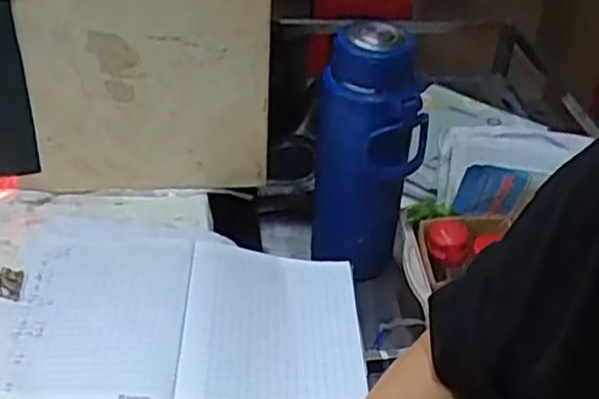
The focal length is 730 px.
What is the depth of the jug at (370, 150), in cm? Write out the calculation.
Edges: (380, 21), (360, 280)
True size ≈ 27.9 cm
Size in the image = √((380 - 360)² + (280 - 21)²) = 260 px
Depth = focal length · true size / size in the image = 730 · 27.9 / 260 = 78.3 cm
